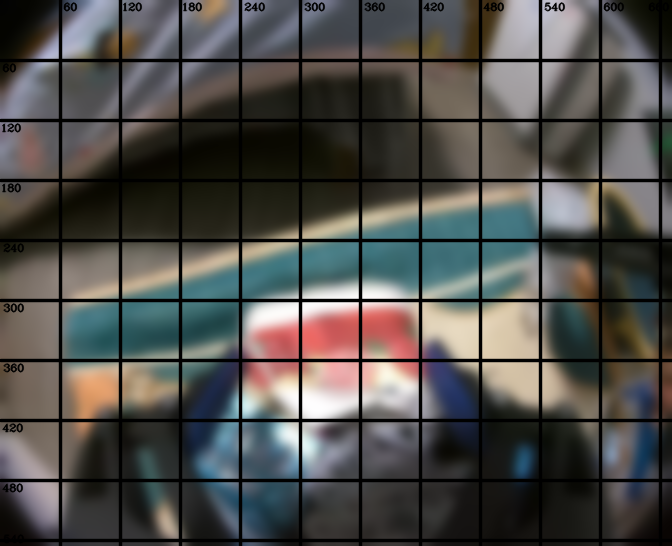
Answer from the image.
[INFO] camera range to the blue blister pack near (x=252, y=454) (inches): 4.5
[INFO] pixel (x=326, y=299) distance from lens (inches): 5.3
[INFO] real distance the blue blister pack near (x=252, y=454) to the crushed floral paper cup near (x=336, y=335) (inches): 3.4
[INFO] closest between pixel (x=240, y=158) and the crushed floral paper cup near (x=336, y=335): crushed floral paper cup near (x=336, y=335)
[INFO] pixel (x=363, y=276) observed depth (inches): 6.3
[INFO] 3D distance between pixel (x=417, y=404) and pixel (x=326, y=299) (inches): 2.8
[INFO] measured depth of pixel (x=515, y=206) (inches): 7.4
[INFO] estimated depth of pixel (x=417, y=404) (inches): 4.3
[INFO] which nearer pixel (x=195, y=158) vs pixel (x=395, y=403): pixel (x=395, y=403)
